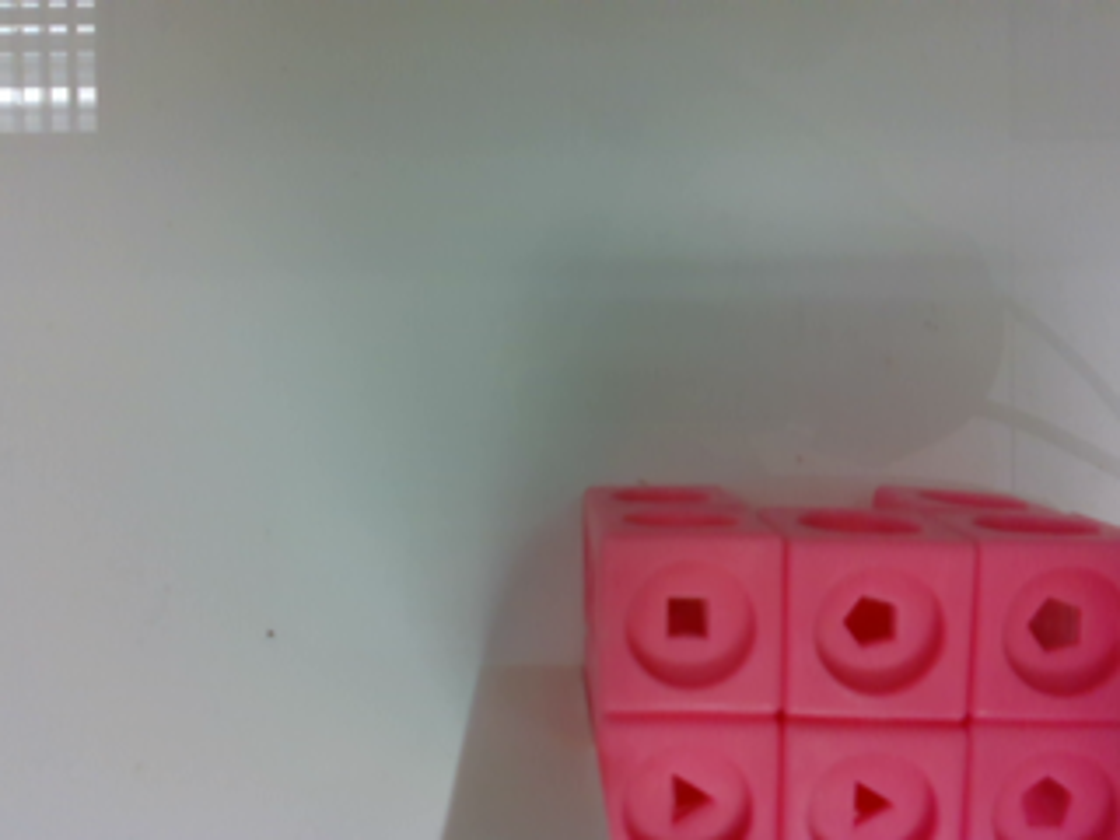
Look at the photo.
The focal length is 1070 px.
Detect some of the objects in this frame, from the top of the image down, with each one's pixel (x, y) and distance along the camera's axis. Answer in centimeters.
- pink plastic cube block: [890, 498]; 14.6 cm
- pink plastic cube block: [687, 600]; 11.4 cm
- pink plastic cube block: [880, 607]; 11.6 cm
- pink plastic cube block: [1048, 607]; 11.5 cm
- pink plastic cube block: [701, 778]; 11.4 cm
- pink plastic cube block: [841, 782]; 11.4 cm
- pink plastic cube block: [1027, 782]; 11.4 cm

